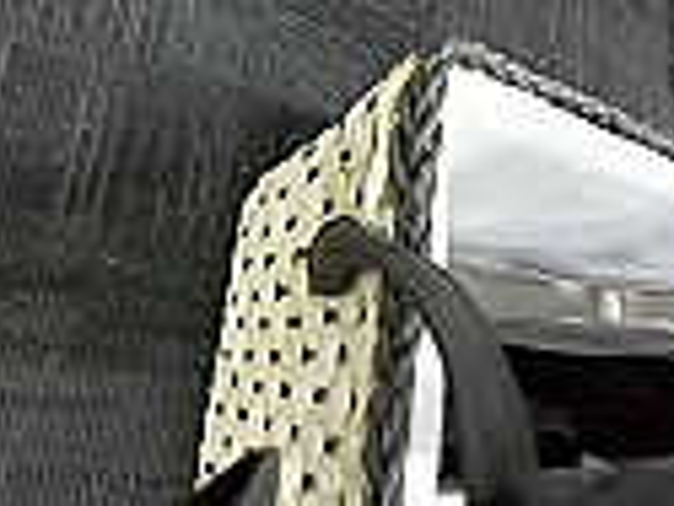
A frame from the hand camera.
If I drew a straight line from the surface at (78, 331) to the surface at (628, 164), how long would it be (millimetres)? 274
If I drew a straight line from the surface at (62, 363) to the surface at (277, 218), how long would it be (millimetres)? 130
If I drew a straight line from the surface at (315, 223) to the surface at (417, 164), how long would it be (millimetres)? 61
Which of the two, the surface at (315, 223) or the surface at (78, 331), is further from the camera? surface at (78, 331)
